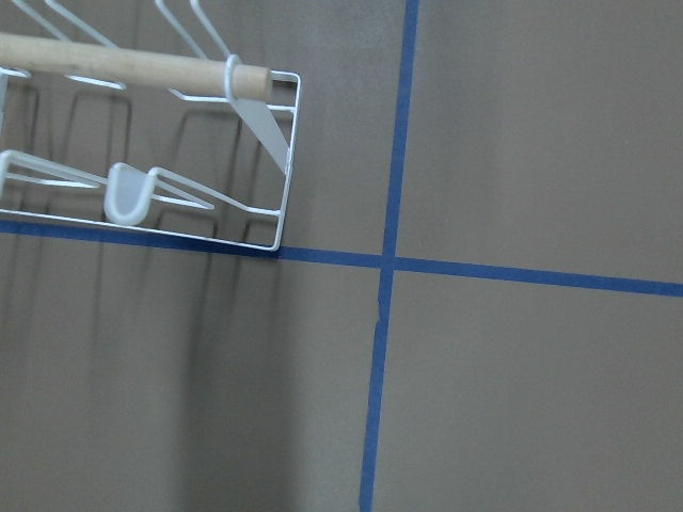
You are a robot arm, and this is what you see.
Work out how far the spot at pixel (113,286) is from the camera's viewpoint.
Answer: About 14.6 inches.
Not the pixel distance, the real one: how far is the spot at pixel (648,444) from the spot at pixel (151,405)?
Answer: 14.6 inches
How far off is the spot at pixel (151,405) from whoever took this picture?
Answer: It's 14.5 inches away.
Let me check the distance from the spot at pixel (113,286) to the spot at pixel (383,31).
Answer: Around 11.1 inches, point to point.
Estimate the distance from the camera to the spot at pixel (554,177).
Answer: Roughly 14.7 inches.
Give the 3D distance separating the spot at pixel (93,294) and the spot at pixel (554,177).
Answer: Estimated: 14.1 inches.
